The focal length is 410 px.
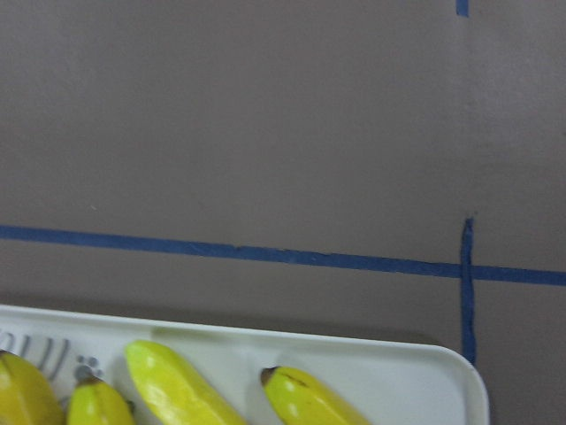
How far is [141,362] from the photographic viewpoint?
25.8 cm

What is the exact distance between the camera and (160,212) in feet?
1.00

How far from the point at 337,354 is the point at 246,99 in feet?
0.66

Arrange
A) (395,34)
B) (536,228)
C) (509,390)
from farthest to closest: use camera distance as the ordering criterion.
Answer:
(395,34)
(536,228)
(509,390)

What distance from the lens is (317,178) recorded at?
308mm

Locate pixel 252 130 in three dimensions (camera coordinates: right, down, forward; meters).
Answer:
(-0.024, -0.065, 0.316)

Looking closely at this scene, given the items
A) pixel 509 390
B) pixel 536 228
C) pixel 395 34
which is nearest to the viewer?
pixel 509 390

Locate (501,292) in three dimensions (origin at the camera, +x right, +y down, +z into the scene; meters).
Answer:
(0.154, 0.055, 0.289)

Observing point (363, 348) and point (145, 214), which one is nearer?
point (363, 348)

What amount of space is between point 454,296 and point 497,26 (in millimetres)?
219

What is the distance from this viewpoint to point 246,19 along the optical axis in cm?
33.4

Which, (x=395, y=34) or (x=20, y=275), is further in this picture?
(x=395, y=34)

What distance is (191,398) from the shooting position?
0.821ft

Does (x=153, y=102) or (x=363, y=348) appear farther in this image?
(x=153, y=102)

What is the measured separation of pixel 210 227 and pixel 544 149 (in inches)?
10.13

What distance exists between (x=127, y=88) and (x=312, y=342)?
0.24 m

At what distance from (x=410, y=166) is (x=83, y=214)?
0.25m

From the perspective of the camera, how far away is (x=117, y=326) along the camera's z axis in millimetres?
286

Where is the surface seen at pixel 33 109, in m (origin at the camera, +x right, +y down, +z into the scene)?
(-0.197, -0.083, 0.322)

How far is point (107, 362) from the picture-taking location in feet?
0.93

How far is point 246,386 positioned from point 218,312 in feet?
0.17

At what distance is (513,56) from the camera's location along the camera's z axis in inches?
12.76

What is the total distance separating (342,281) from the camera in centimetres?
29.3
